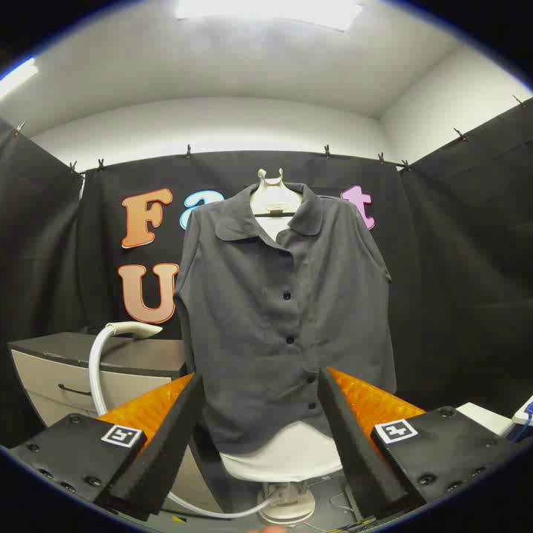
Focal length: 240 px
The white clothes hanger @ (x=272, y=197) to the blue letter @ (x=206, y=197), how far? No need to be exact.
Approx. 72 centimeters

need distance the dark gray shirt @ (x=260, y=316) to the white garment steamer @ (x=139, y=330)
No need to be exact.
Approx. 45 centimeters

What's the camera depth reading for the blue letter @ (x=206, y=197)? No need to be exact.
Approx. 115 centimeters

